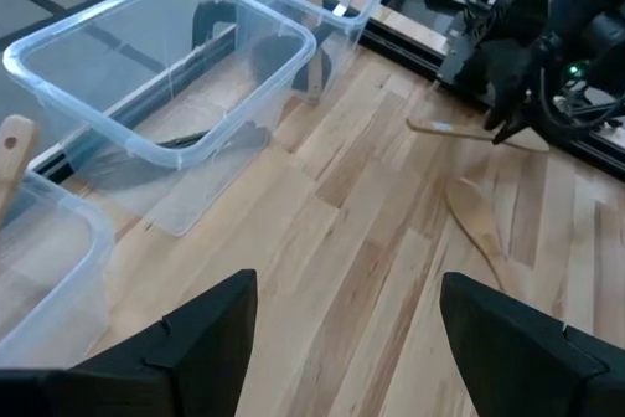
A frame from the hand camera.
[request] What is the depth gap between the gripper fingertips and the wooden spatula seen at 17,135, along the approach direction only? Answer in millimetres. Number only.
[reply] 166
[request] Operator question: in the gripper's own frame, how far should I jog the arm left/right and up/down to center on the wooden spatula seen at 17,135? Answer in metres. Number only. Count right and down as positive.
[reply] [-0.204, -0.023]
